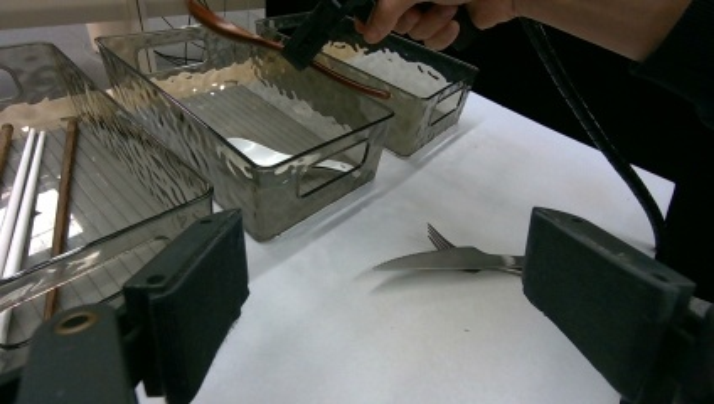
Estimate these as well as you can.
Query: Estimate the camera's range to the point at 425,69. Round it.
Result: Roughly 51 cm.
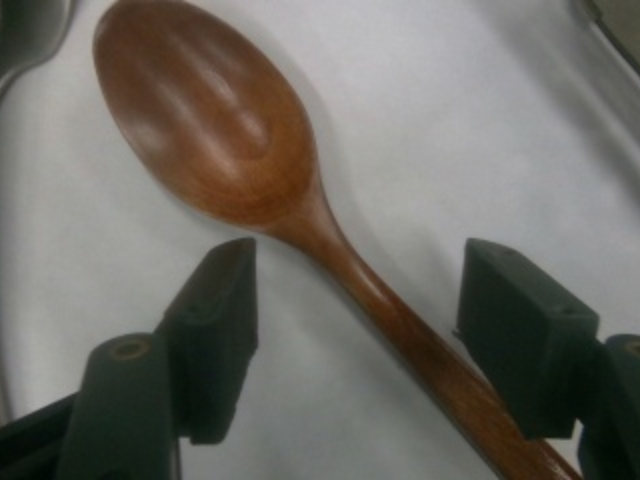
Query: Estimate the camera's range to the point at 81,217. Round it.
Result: Roughly 12 cm.
